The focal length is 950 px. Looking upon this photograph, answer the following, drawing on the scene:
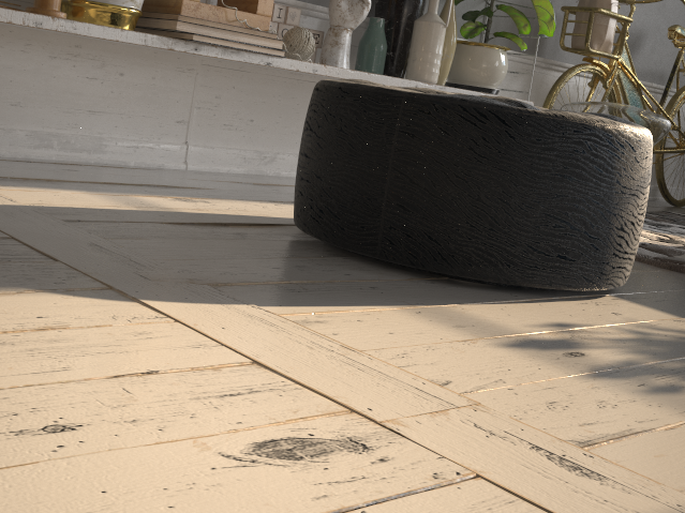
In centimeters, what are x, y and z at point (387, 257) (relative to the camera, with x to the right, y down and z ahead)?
(8, 0, 178)

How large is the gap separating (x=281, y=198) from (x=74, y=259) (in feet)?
3.95

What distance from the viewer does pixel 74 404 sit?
2.84 feet

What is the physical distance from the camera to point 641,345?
1.52 m

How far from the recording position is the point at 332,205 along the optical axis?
6.05 feet

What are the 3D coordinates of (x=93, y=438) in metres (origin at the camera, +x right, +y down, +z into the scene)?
(-0.21, 0.15, 0.80)

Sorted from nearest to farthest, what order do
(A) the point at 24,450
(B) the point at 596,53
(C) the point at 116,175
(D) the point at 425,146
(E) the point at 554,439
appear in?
(A) the point at 24,450 → (E) the point at 554,439 → (D) the point at 425,146 → (C) the point at 116,175 → (B) the point at 596,53

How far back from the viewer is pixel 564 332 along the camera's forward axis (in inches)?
59.8

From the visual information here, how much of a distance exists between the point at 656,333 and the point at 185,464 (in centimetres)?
106

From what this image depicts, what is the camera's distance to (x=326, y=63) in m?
3.05

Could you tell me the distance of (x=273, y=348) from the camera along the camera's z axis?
45.1 inches

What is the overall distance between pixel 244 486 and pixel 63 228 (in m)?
1.01

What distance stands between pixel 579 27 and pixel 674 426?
320cm

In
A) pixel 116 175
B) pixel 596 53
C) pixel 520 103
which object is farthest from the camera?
pixel 596 53

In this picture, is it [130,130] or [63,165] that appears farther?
[130,130]

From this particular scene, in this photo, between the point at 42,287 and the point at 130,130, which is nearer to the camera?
the point at 42,287

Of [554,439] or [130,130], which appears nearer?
[554,439]

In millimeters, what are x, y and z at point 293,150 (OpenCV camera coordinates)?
(-171, -368, 3280)

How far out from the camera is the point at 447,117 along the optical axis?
67.2 inches

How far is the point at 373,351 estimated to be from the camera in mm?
1214

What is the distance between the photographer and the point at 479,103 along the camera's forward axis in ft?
5.59

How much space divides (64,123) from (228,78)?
1.95 feet

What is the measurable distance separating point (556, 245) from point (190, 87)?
5.04 feet
